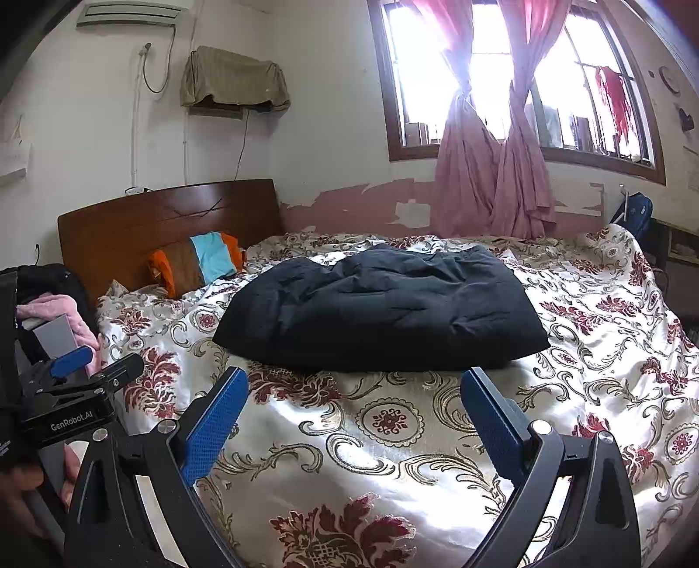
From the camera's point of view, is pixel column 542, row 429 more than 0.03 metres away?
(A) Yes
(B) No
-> A
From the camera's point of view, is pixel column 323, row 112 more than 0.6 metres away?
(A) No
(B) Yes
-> B
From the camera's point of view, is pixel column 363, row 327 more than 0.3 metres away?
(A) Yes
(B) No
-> A
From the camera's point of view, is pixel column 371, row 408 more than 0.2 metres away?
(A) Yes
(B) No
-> A
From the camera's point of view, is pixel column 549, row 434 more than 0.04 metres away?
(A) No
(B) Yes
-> B
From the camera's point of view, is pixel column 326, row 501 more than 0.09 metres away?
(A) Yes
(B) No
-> A
